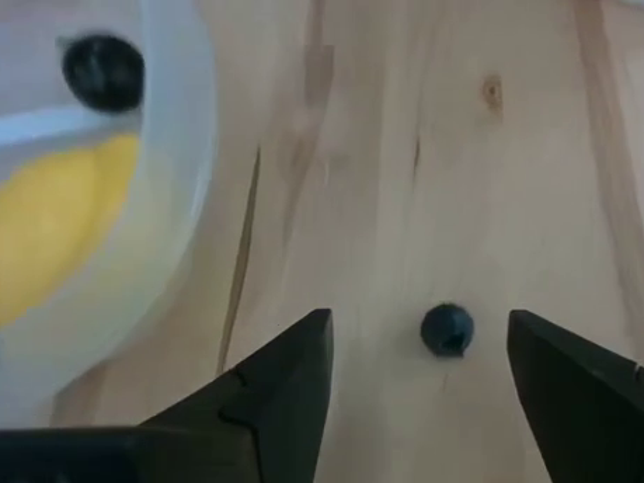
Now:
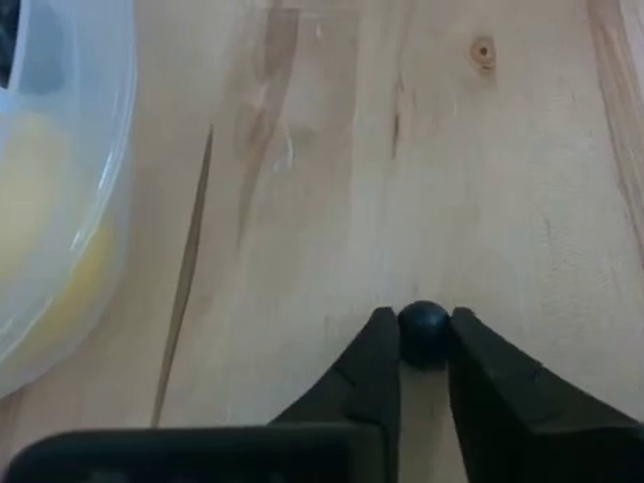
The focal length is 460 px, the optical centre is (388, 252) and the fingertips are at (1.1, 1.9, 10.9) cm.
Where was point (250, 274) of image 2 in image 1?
[293, 275]
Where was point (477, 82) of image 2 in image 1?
[487, 117]
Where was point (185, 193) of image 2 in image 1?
[238, 203]
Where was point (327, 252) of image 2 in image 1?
[357, 257]
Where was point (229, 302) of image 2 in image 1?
[276, 298]
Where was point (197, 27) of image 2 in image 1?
[246, 60]
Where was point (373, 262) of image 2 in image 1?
[396, 266]
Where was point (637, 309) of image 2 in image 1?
[617, 312]
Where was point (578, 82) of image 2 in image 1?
[572, 120]
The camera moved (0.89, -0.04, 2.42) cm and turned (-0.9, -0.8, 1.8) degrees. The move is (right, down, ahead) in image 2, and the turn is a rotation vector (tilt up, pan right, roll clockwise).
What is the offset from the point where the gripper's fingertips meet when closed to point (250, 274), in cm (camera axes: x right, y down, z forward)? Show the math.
In image 1: (293, 275)
Lens distortion: small
With the camera's turn undone = (293, 275) rotated by (0.9, 0.8, -1.8) degrees = (300, 271)
Disparity in x = 300 − 250 = 50 px
Pixels from centre = 300 − 388 = -88 px
Depth = (focal length × move right − pixels from centre × move ahead) ÷ disparity = (460 × 0.89 − (-88) × 2.42) ÷ 50 = (409.4 − (-212.96)) ÷ 50 = 622.36 ÷ 50 = 12.4 cm
Right of the camera = (x − centre x) × depth ÷ focal length = (250 − 388) × 12.4 ÷ 460 = -3.7 cm
Down from the camera = (y − centre y) × depth ÷ focal length = (274 − 252) × 12.4 ÷ 460 = 0.6 cm
Offset = (right, down, depth) − fingertips = (-3.7, 0.6, 12.4) − (1.1, 1.9, 10.9) = (-4.8, -1.3, 1.5) cm
Would closing now pinch that exact spot? no
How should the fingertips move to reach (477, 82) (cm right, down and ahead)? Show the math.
In image 1: (487, 117)
Lens distortion: small
With the camera's turn undone = (487, 117) rotated by (0.9, 0.8, -1.8) degrees = (490, 106)
Disparity in y = 106 − 82 = 24 px
Pixels from centre = 106 − 252 = -146 px
Depth = (focal length × move down − pixels from centre × move ahead) ÷ disparity = (460 × (-0.04) − (-146) × 2.42) ÷ 24 = (-18.4 − (-353.32)) ÷ 24 = 334.92 ÷ 24 = 14.0 cm
Right of the camera = (x − centre x) × depth ÷ focal length = (477 − 388) × 14.0 ÷ 460 = 2.7 cm
Down from the camera = (y − centre y) × depth ÷ focal length = (82 − 252) × 14.0 ÷ 460 = -5.2 cm
Offset = (right, down, depth) − fingertips = (2.7, -5.2, 14.0) − (1.1, 1.9, 10.9) = (1.6, -7.1, 3.1) cm
Would closing now pinch that exact spot? no
